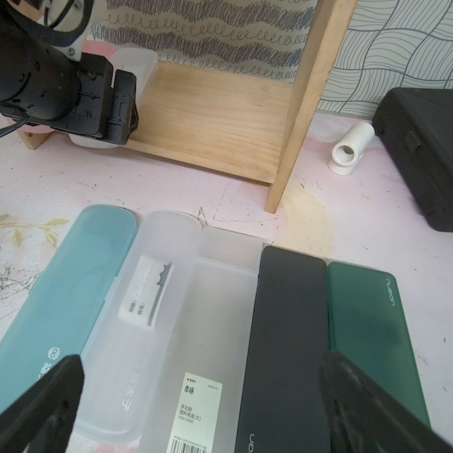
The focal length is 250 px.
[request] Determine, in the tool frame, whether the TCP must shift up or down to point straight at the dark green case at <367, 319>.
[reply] Down.
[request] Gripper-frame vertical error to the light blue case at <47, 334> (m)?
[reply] 0.110 m down.
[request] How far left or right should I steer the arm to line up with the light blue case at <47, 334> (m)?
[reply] 0.146 m left.
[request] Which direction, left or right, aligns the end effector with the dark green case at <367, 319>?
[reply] Right.
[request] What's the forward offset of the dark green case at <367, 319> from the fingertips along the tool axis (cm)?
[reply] 11.8 cm.
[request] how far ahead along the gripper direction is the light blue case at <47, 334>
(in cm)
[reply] 10.9 cm.
